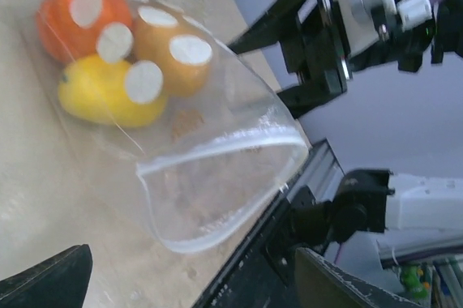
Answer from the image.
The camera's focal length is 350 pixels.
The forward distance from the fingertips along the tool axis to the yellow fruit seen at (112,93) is 15.4 cm.
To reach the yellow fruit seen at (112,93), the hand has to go left.
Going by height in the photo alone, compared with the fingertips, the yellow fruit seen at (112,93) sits higher.
